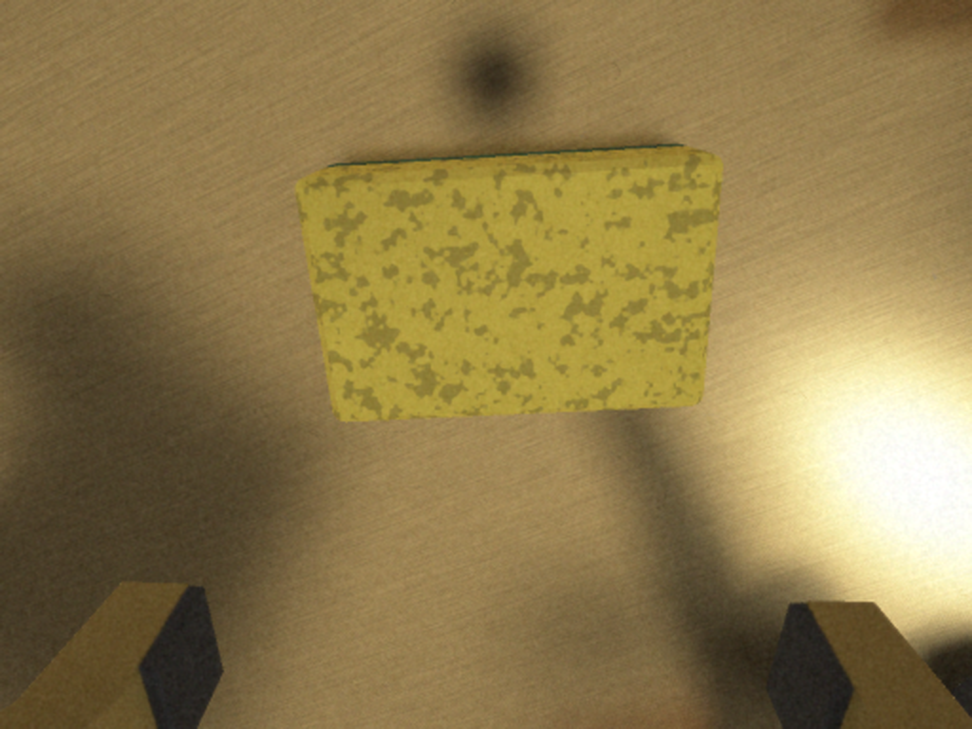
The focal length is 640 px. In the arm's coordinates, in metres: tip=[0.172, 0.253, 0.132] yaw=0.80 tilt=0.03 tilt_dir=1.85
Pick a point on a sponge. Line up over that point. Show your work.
Sponge: at (513, 280)
Going straight down, the gripper lands at: (493, 371)
Error right in the image ≈ 0.003 m
Error up in the image ≈ 0.035 m
Image right, in the arm's axes = (cos(yaw), sin(yaw)) = (cos(0.80), sin(0.80)) = (0.697, 0.717)
Image up, in the arm's axes = (-sin(yaw), cos(yaw)) = (-0.717, 0.697)
Move = error right × image right + error up × image up = 0.003 × (0.697, 0.717) + 0.035 × (-0.717, 0.697) = (-0.023, 0.027) m
New position = tip + move = (0.172, 0.253) + (-0.023, 0.027) = (0.149, 0.280) m
Distance to move = √((-0.023)² + 0.027²) = 0.035 m
Lined up before moving (within 0.02 m)? 0.035 ≥ 0.02, so no
